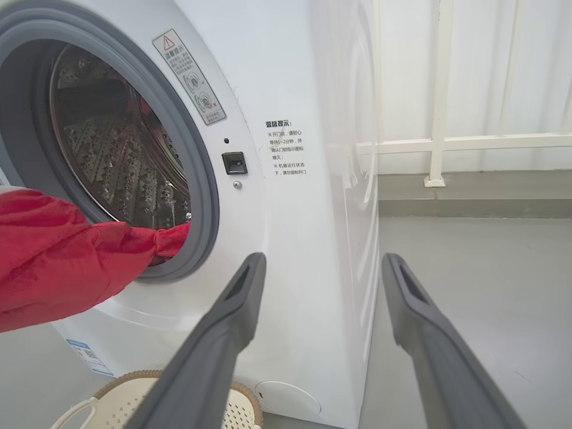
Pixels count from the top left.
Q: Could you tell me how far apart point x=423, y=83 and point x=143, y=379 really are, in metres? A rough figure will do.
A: Roughly 1.23 m.
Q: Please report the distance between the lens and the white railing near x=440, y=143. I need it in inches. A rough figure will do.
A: Roughly 42 in.
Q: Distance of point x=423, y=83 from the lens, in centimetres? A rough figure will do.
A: Roughly 107 cm.
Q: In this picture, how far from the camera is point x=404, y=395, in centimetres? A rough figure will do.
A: Roughly 50 cm.
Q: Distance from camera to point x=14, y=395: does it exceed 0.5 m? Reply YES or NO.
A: YES.
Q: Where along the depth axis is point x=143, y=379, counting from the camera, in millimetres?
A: Roughly 491 mm.
